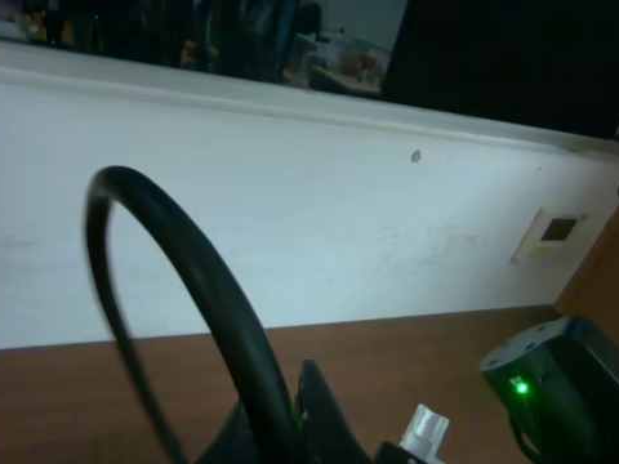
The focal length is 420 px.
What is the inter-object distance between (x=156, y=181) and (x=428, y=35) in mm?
439

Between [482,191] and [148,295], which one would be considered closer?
[148,295]

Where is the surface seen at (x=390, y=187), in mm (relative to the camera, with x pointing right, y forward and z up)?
(124, 654, 69)

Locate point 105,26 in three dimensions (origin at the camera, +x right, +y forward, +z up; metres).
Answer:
(-0.229, 0.459, 0.231)

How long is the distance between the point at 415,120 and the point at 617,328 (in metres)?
0.682

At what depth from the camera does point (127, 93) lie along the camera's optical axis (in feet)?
1.472

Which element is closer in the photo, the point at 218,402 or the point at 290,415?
the point at 290,415

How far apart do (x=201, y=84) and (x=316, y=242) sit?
0.290 metres

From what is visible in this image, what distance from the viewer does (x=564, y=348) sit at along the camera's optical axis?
240 mm

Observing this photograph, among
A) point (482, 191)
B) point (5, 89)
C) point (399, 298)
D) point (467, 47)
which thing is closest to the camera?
point (5, 89)

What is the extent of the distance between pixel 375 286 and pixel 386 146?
272 mm

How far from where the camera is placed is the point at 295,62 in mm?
561

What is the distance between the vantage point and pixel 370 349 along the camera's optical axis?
0.740 m

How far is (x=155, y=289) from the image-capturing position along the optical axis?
0.591 meters

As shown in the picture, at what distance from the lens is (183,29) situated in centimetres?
49.0

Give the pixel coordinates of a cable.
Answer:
[257, 375]

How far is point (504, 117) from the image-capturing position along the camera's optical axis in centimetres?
75.3

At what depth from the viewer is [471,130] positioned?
0.668 meters
